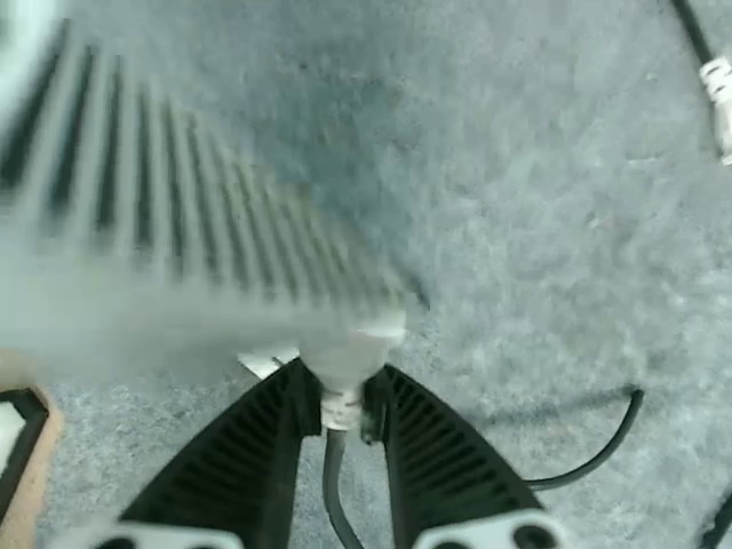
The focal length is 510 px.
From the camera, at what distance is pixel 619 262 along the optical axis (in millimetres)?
194

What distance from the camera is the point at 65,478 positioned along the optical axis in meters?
0.18

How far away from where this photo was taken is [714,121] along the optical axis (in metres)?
0.20

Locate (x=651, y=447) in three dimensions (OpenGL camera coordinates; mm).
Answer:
(101, -64, -192)

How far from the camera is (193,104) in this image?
18.9 centimetres

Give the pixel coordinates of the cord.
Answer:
(333, 482)

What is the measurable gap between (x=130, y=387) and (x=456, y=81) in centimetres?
16.3

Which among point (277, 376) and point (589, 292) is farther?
point (589, 292)

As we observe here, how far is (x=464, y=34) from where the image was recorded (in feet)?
0.64

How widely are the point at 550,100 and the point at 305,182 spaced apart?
0.10 m

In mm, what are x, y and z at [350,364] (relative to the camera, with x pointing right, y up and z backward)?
(-6, -19, -111)

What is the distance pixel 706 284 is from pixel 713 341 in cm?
2.2

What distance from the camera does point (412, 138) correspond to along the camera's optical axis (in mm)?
192

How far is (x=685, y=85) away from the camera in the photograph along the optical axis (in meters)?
0.20

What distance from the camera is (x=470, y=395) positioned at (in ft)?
0.62

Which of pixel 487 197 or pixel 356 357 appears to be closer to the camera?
pixel 356 357

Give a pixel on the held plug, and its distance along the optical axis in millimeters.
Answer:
(344,349), 108 millimeters

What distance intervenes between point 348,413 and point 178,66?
0.14 meters
